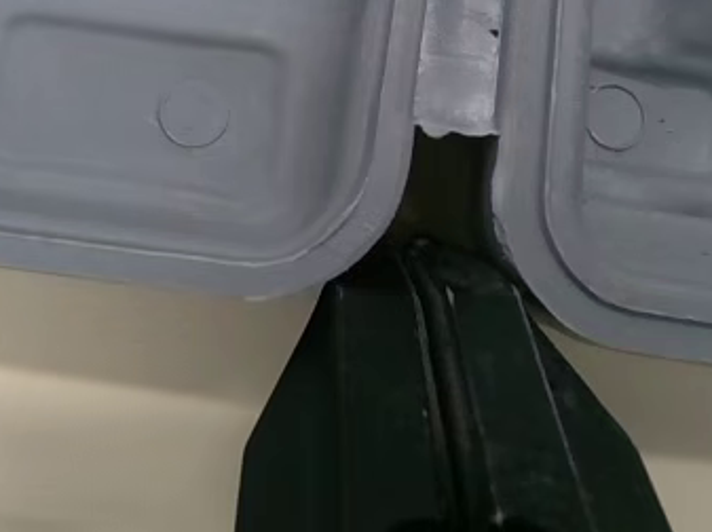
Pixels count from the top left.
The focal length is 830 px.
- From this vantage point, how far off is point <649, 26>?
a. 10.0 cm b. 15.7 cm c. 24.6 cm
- a
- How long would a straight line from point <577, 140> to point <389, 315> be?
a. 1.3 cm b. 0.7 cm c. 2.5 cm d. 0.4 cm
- c
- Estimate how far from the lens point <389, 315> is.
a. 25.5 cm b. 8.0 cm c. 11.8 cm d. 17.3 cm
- b
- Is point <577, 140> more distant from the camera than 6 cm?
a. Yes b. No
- a
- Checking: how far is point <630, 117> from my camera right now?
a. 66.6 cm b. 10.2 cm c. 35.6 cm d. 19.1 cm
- b
